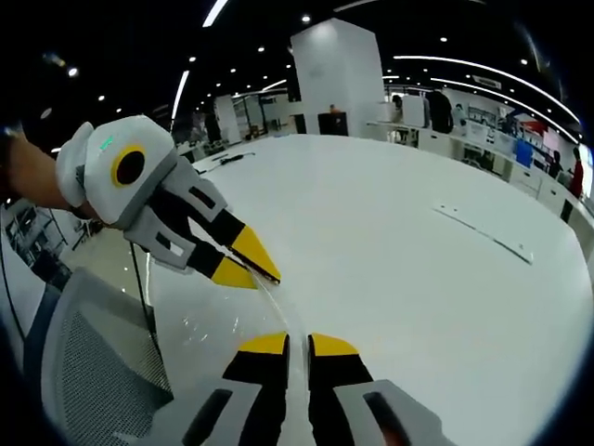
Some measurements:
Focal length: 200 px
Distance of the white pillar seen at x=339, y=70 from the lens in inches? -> Close to 70.7 inches.
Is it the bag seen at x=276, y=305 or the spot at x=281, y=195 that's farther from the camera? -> The farther one is the spot at x=281, y=195.
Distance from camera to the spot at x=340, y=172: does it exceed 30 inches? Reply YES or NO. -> NO
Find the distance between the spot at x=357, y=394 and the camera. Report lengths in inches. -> Estimated at 1.8 inches.
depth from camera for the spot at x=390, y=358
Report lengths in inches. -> Somewhere near 6.4 inches.
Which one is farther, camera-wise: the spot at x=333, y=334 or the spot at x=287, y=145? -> The spot at x=287, y=145 is more distant.
